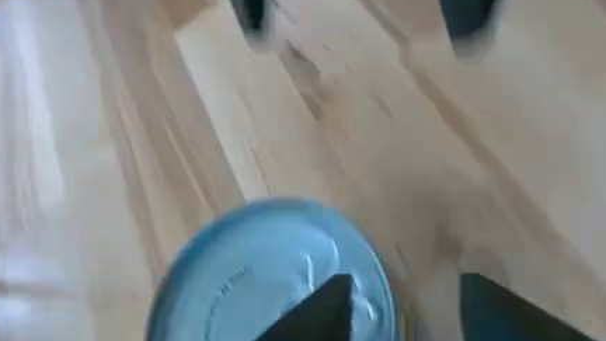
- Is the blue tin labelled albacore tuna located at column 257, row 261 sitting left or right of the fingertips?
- Left.
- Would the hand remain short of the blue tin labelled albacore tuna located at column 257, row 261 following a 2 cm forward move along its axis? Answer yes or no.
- Yes.
